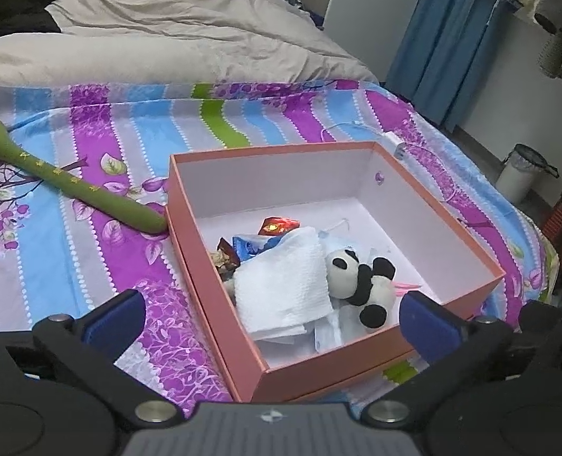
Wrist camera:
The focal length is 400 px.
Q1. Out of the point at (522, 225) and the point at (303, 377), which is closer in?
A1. point at (303, 377)

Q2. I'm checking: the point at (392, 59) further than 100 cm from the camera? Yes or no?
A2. Yes

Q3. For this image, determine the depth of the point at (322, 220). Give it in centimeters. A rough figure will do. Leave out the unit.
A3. 64

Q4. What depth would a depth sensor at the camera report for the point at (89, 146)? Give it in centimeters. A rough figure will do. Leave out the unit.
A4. 62

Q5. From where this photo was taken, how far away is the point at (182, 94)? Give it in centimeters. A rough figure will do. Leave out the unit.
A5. 77

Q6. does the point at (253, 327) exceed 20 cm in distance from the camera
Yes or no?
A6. Yes

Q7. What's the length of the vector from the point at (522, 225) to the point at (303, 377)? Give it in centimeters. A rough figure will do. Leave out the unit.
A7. 62

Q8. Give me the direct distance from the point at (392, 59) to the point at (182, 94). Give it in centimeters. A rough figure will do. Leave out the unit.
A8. 212

